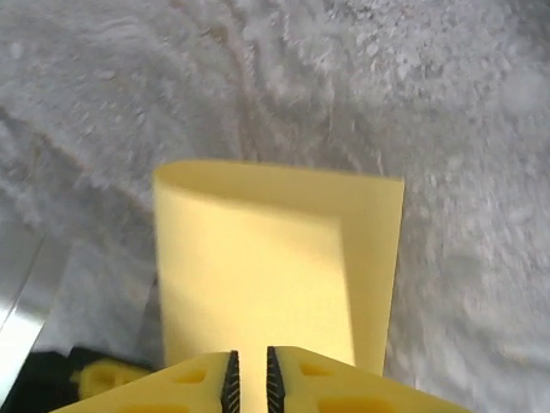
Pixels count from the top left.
> The surface at column 12, row 405 is less than 120 millimeters from camera, true? Return JSON.
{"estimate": false}
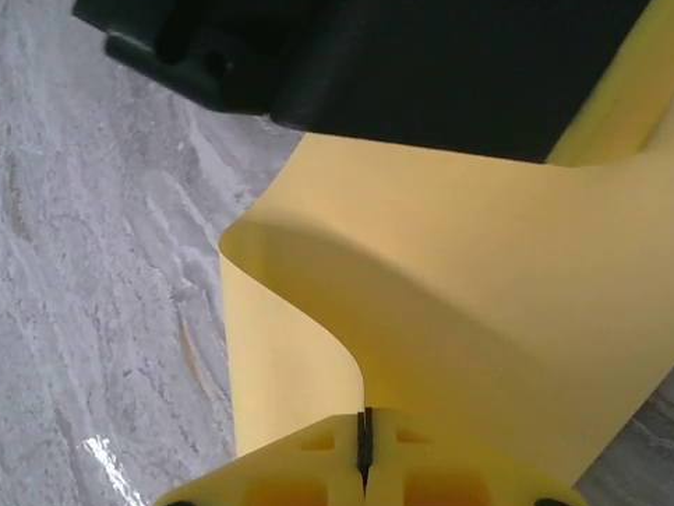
> The surface at column 98, row 256 is less than 300 millimeters from camera, true? Return JSON.
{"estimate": true}
